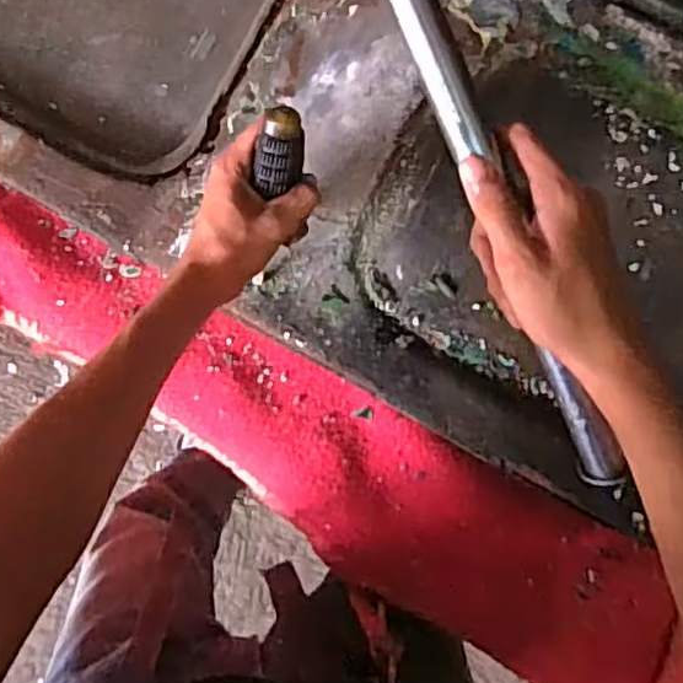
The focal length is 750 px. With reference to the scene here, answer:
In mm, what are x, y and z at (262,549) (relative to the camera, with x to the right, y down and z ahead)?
(-143, 327, 1376)

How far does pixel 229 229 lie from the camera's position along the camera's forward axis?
49.1 cm

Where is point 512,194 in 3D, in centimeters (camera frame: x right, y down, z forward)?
(9.2, -8.3, 42.0)

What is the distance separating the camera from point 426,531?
0.671 meters

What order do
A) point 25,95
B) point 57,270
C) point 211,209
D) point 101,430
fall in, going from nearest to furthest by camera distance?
point 101,430
point 211,209
point 25,95
point 57,270

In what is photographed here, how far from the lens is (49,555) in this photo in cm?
40.7

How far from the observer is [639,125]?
59.6 centimetres

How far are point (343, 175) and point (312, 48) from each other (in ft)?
0.339

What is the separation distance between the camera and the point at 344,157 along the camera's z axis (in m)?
0.582

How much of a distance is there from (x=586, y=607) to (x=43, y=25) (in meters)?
0.632

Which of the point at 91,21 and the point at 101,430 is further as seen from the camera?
the point at 91,21

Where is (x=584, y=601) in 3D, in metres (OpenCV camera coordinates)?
(0.180, 0.186, 0.689)

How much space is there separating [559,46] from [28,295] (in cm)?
48.2

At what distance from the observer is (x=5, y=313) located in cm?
64.2

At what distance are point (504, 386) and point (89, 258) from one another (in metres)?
0.346

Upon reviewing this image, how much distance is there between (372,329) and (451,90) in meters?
0.236

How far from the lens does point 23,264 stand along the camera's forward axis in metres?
0.618

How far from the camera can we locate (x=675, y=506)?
1.380 feet

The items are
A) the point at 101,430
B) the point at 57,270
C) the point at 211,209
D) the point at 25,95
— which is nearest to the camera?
the point at 101,430

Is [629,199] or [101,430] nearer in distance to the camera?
[101,430]

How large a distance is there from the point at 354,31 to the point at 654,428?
34.5 cm

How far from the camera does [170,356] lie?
0.478 metres

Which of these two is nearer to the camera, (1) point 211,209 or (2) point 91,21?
(1) point 211,209
